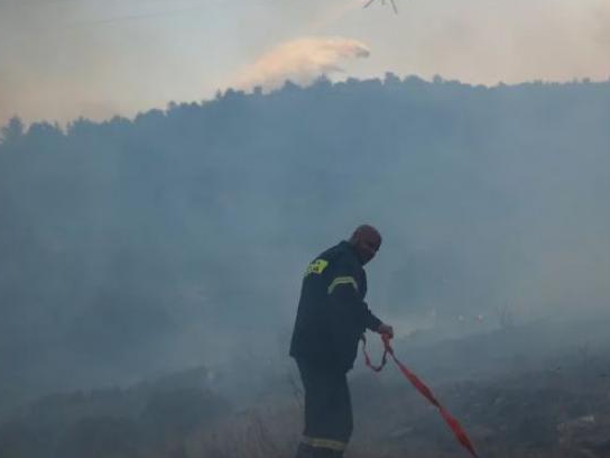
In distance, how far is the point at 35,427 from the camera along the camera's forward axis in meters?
13.1

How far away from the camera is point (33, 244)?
29.0m

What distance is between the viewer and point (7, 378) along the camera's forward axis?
24.2 m

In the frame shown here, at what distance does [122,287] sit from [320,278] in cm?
2420

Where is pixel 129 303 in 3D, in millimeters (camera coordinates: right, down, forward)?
(-6891, 2994, 26919)

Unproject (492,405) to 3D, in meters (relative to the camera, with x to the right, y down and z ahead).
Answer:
(2.40, 2.26, 8.02)

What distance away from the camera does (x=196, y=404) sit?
1246 cm

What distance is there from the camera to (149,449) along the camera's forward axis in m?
10.1

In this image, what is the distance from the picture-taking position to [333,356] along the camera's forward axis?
472cm

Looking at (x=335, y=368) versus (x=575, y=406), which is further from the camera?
(x=575, y=406)

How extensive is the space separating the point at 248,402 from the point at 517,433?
799 cm

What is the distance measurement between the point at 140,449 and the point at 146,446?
0.20m

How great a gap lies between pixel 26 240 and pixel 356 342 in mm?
27116

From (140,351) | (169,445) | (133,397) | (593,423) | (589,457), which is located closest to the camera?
(589,457)

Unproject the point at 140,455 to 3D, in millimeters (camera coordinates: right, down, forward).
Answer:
(-2353, 3284, 9705)

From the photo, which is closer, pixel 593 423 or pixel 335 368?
pixel 335 368

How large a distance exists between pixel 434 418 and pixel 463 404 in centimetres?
66

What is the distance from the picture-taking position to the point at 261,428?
688 centimetres

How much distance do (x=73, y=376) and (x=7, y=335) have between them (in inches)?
124

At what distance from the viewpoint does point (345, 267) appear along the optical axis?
484 centimetres

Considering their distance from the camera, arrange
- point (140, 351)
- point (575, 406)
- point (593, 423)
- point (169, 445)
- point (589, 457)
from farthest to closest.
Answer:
point (140, 351) → point (169, 445) → point (575, 406) → point (593, 423) → point (589, 457)

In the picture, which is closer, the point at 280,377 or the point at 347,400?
the point at 347,400

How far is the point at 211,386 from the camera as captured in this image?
711 inches
